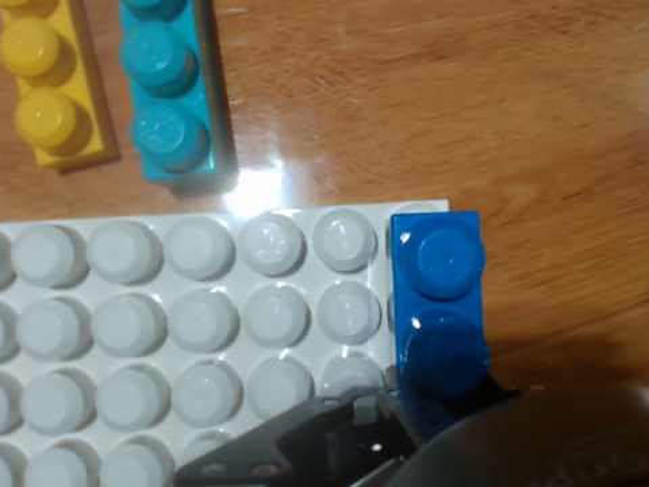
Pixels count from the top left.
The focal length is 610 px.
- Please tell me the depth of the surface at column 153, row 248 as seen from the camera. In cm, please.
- 26.5 centimetres or so.
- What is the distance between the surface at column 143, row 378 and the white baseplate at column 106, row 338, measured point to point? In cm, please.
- approx 2.3 centimetres
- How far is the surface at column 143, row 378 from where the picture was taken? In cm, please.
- Estimated at 26.4 centimetres.
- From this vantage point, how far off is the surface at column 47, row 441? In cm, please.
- That's 27.2 centimetres.
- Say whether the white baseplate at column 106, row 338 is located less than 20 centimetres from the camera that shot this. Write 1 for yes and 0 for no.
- 0
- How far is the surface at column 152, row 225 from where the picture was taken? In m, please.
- I'd say 0.271 metres.
